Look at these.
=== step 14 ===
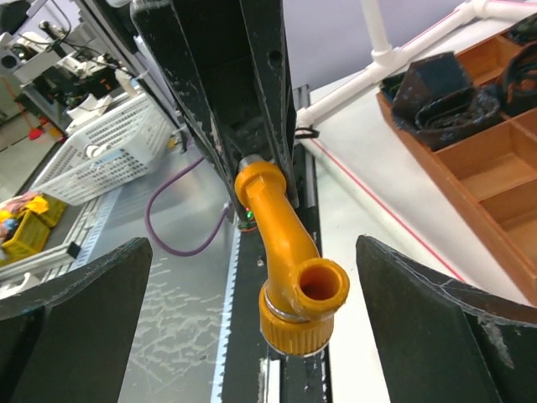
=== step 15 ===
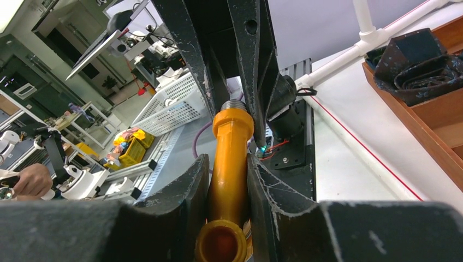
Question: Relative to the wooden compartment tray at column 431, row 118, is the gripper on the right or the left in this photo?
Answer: left

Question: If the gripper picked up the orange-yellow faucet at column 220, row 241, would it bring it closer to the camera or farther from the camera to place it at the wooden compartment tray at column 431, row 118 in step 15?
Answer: farther

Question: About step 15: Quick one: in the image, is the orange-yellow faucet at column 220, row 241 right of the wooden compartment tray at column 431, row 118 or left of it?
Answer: left

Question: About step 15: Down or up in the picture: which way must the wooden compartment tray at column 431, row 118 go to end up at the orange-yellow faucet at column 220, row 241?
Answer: down

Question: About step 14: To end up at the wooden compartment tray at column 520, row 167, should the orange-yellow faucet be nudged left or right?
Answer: right

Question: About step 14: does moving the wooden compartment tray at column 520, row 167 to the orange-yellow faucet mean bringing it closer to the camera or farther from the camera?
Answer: closer

